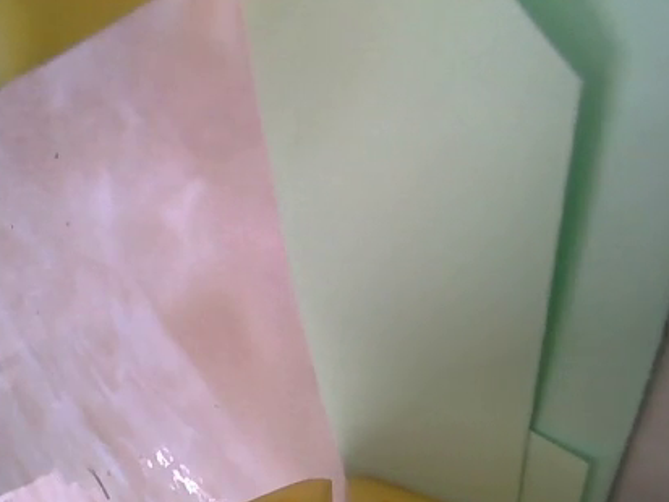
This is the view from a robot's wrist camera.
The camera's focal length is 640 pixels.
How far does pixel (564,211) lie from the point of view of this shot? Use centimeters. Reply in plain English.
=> The distance from the camera to pixel (564,211) is 6.2 centimeters.
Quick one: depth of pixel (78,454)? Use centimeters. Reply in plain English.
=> In camera coordinates, pixel (78,454) has a depth of 17.0 centimeters.
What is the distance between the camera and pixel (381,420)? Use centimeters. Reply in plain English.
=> The distance from the camera to pixel (381,420) is 8.5 centimeters.
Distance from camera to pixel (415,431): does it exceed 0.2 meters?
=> No.
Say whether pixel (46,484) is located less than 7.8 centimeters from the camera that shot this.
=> No.
